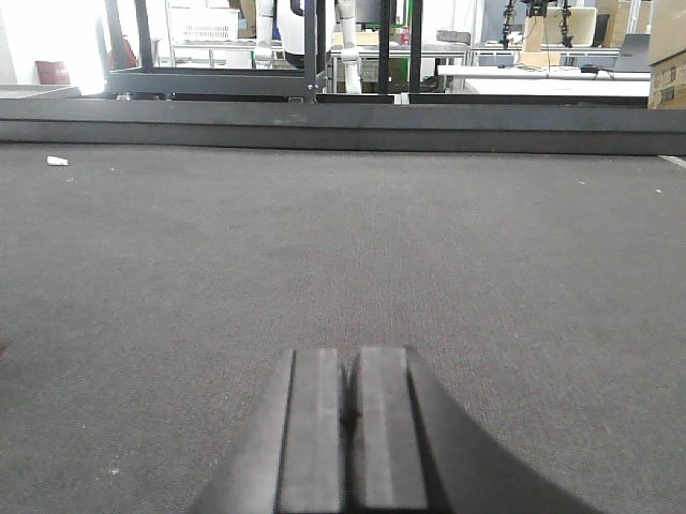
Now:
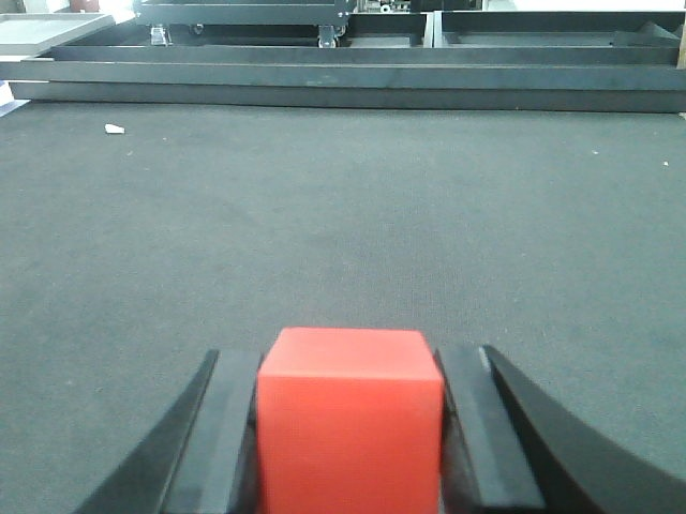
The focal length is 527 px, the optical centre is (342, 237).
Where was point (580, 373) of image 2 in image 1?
[619, 379]
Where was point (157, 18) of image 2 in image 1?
[124, 87]
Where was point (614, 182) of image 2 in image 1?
[609, 205]
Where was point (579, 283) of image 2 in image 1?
[594, 290]
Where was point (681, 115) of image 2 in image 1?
[661, 157]
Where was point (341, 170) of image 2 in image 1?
[309, 195]
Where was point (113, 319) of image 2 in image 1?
[5, 328]
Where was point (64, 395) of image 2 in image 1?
out of view
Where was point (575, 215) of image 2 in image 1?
[573, 231]
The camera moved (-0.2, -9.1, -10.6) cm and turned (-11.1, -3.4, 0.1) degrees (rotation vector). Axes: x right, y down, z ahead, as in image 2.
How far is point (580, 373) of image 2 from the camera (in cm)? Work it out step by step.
In image 1: (619, 379)
Lens distortion: small
With the camera's turn undone = (619, 379) rotated by (11.1, 3.4, -0.1) degrees = (650, 276)
Shift in y = 276 - 373 = -97 px
Pixels from centre = 276 - 237 = 39 px
Depth = (focal length · move down - pixels from centre · move ahead) / shift = (527 · (-9.1) - 39 · (-10.6)) / (-97) = (-4795.7 - (-413.4)) / (-97) = -4382.3 / (-97) = 45.2 cm
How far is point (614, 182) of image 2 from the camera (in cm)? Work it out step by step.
In image 1: (609, 205)
Lens distortion: small
With the camera's turn undone = (609, 205) rotated by (11.1, 3.4, -0.1) degrees = (659, 97)
Shift in y = 97 - 182 = -85 px
Pixels from centre = 97 - 237 = -140 px
Depth = (focal length · move down - pixels from centre · move ahead) / shift = (527 · (-9.1) - (-140) · (-10.6)) / (-85) = (-4795.7 - 1484) / (-85) = -6279.7 / (-85) = 73.9 cm
